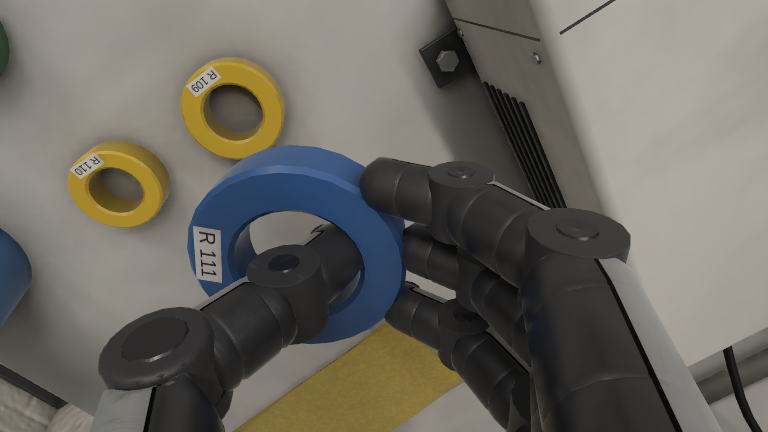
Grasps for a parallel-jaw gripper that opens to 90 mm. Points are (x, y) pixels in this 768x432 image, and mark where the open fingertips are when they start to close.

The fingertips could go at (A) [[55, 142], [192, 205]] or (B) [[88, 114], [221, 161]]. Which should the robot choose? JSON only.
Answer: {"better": "A", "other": "slips"}

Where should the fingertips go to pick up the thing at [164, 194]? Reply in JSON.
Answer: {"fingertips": [[69, 142], [176, 214]]}

